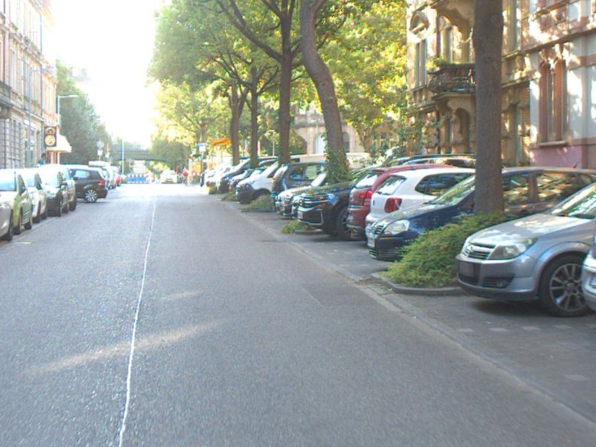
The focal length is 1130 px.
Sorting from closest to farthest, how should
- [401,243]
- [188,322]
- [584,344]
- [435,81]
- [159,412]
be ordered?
[159,412], [584,344], [188,322], [401,243], [435,81]

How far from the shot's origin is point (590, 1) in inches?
1183

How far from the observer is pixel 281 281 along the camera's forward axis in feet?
51.4

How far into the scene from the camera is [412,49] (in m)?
50.3

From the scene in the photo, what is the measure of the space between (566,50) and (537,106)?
2894mm

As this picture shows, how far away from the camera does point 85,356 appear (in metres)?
9.35

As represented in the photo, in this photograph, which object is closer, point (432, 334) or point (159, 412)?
point (159, 412)

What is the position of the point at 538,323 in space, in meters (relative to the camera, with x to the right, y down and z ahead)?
(2.36, 0.93, 11.34)

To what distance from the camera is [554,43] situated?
105 feet

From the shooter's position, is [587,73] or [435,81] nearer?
[587,73]

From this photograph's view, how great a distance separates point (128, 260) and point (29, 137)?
56011mm

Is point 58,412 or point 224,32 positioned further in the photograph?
point 224,32

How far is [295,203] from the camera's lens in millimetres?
29359

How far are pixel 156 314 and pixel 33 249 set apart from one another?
1051cm

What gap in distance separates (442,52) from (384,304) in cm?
3358

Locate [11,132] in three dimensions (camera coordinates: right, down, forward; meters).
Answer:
(-16.46, -4.96, 64.17)

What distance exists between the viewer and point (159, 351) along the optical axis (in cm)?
975

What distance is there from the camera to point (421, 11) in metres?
48.5

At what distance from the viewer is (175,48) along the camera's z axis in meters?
48.9

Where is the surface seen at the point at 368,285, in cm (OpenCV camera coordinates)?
(92, 78, 1506)

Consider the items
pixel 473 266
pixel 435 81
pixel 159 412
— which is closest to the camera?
pixel 159 412

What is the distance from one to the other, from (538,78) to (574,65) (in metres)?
3.12

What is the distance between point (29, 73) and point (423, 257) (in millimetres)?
61889
